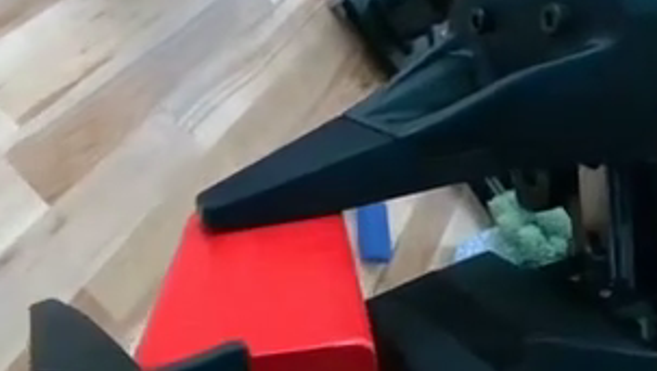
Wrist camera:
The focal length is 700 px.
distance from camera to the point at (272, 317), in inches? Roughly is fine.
4 inches.
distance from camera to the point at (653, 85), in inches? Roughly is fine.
6 inches.
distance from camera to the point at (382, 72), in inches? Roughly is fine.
27 inches.
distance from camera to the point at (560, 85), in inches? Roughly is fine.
6 inches.
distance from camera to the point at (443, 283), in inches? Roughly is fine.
7 inches.
